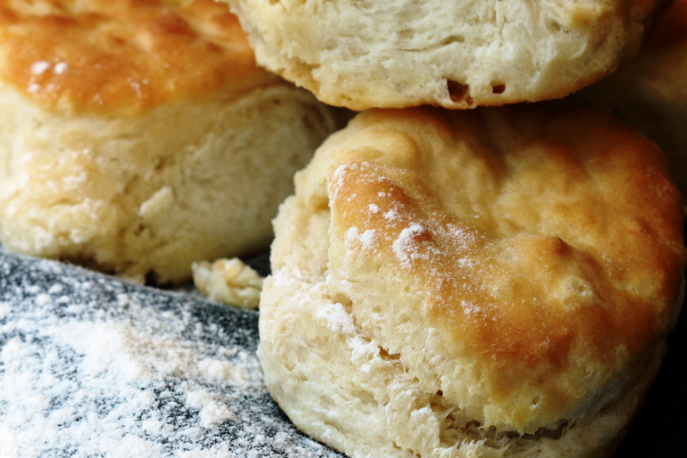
what is distance of the biscuit crumb at pixel <228, 282> to the camera
Use cm.
=> 20.3
